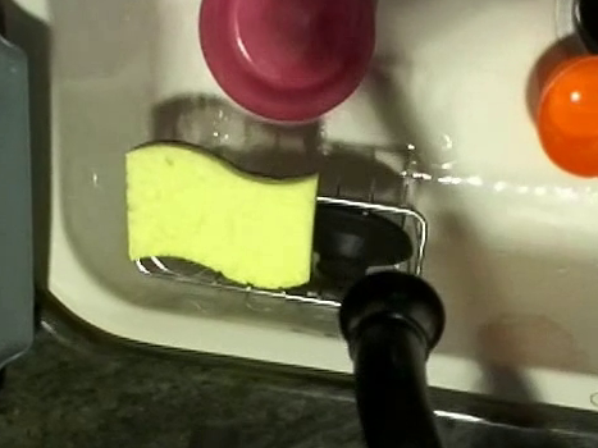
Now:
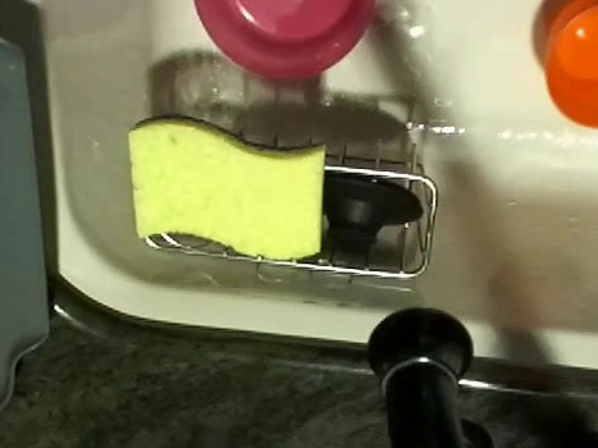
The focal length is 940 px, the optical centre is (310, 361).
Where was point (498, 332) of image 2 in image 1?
[483, 369]
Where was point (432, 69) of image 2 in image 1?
[428, 121]
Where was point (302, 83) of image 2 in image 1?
[302, 130]
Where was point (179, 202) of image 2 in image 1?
[172, 225]
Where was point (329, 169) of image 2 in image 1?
[321, 199]
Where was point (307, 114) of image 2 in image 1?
[305, 160]
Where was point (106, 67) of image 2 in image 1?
[112, 106]
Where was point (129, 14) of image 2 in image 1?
[137, 55]
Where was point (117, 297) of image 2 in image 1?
[104, 317]
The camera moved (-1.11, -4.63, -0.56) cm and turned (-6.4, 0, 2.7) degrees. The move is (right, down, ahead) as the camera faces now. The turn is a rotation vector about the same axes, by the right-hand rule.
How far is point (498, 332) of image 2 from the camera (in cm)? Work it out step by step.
Same point in image 1: (483, 369)
Lens distortion: small
With the camera's turn undone = (483, 369) rotated by (6.4, 0, -2.7) degrees = (482, 255)
Parallax in y = 255 - 332 = -77 px
Pixels from centre = 255 - 361 = -106 px
Depth = (focal length · move down - pixels from centre · move ahead) / parallax = (940 · (-4.63) - (-106) · (-0.56)) / (-77) = (-4352.2 - 59.36) / (-77) = -4411.56 / (-77) = 57.3 cm
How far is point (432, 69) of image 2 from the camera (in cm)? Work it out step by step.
Same point in image 1: (428, 121)
Lens distortion: small
With the camera's turn undone = (428, 121) rotated by (6.4, 0, -2.7) degrees = (418, 0)
Parallax in y = 0 - 69 = -69 px
Pixels from centre = 0 - 361 = -361 px
Depth = (focal length · move down - pixels from centre · move ahead) / parallax = (940 · (-4.63) - (-361) · (-0.56)) / (-69) = (-4352.2 - 202.16) / (-69) = -4554.36 / (-69) = 66.0 cm
